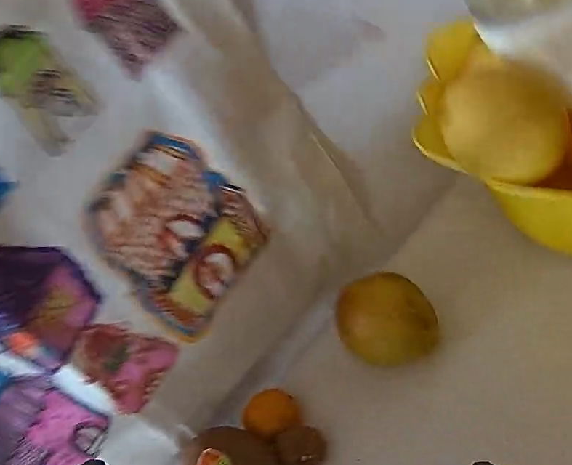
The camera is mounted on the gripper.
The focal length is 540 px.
Tell me the distance from the camera to the point at (445, 361). A rough figure will do. Say it as you would aloud. Answer: Twelve inches.
Give the depth of the greenish-yellow fruit near (388, 317) relative to the camera. A rough figure will do. Say it as you would aloud. Answer: Eleven inches.
distance from camera to the point at (261, 135)? A rough figure will do. Say it as you would aloud. Answer: Twelve inches.
